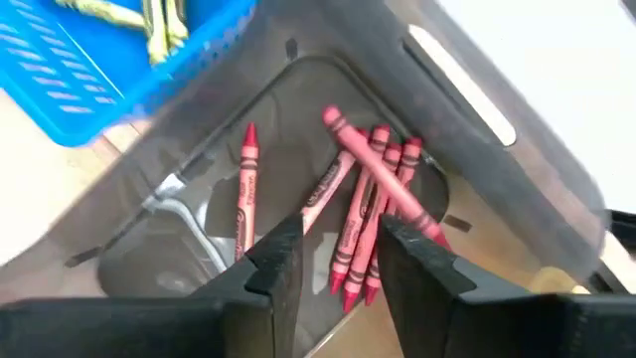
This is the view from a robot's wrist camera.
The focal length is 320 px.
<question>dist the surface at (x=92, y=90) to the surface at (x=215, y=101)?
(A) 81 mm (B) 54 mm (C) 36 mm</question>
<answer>B</answer>
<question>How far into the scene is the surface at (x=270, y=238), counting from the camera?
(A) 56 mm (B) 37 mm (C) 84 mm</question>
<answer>C</answer>
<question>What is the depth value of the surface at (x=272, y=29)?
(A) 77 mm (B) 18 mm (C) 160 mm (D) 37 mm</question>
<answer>C</answer>
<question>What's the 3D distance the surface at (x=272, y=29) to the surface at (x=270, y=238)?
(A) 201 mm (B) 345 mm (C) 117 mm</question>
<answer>C</answer>
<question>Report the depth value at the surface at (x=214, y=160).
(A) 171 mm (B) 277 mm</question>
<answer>A</answer>
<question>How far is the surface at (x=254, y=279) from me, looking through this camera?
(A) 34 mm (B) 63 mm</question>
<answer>B</answer>
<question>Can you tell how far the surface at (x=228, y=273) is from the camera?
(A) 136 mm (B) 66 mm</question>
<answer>B</answer>
